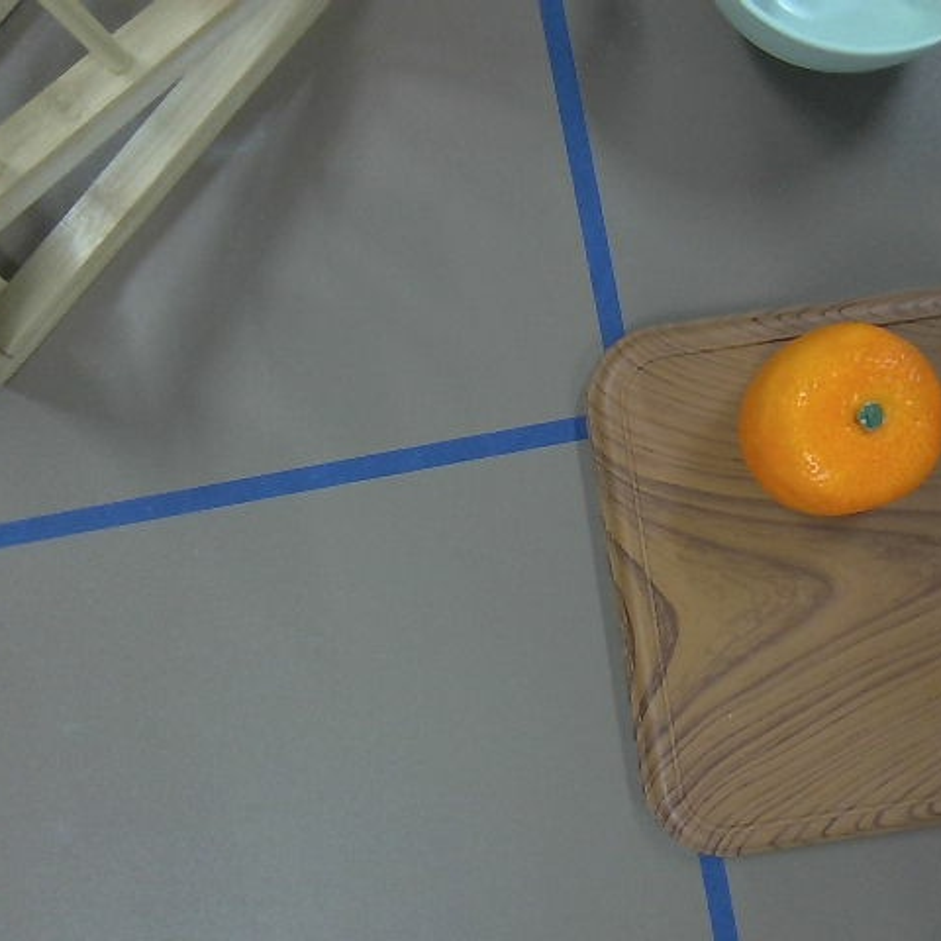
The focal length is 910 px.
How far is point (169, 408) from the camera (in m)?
0.380
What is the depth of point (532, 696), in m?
0.377
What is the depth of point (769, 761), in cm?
36.6
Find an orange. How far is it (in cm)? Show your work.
Location: (843, 416)
Endpoints: (750, 468), (938, 374)
Span in the image = sqrt((938 - 750)**2 + (468 - 374)**2) = 210 px
True span ~ 7.3 cm
Depth = focal length * true span / span in the image = 910 * 7.3 / 210 = 31.6 cm
